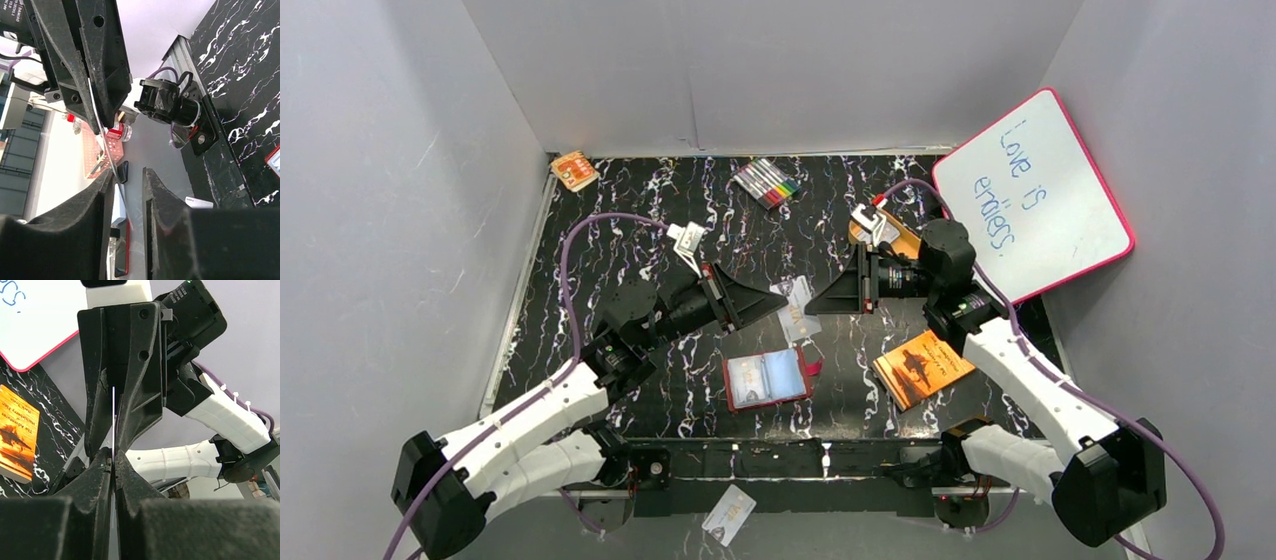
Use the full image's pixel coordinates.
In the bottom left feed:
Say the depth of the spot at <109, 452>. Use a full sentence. The spot at <109, 452> is at a depth of 139 mm.
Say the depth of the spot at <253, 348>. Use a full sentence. The spot at <253, 348> is at a depth of 668 mm.
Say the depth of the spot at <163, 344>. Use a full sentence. The spot at <163, 344> is at a depth of 233 mm.
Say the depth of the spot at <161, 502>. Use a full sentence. The spot at <161, 502> is at a depth of 34 mm.
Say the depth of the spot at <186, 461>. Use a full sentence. The spot at <186, 461> is at a depth of 501 mm.
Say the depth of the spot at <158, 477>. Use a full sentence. The spot at <158, 477> is at a depth of 507 mm.
